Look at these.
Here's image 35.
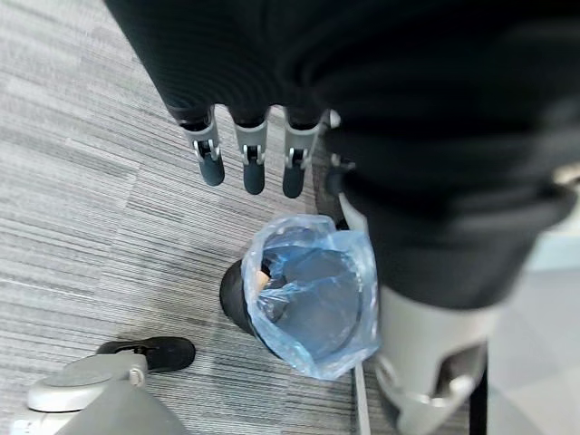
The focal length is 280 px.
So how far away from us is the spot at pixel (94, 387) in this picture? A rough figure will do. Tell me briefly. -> About 27 cm from the camera.
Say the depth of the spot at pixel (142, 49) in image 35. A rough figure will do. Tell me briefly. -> 7 cm.
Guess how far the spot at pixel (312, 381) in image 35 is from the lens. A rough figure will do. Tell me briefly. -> Roughly 65 cm from the viewpoint.
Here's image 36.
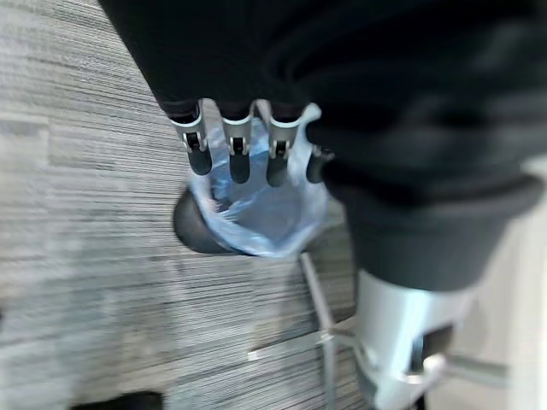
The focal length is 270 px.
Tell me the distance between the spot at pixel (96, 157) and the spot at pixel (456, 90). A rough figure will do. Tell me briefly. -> My estimate is 62 cm.
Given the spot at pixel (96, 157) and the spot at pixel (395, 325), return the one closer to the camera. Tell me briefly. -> Pretty sure it's the spot at pixel (395, 325).
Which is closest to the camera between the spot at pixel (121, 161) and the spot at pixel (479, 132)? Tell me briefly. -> It's the spot at pixel (479, 132).
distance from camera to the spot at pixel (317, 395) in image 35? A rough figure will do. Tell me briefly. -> Its depth is about 65 cm.
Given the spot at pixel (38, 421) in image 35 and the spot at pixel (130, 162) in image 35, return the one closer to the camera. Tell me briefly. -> The spot at pixel (38, 421) in image 35.
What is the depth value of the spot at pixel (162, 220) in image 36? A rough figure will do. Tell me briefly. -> 57 cm from the camera.
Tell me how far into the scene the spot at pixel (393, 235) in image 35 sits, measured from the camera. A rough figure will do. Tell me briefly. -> Maybe 6 cm.
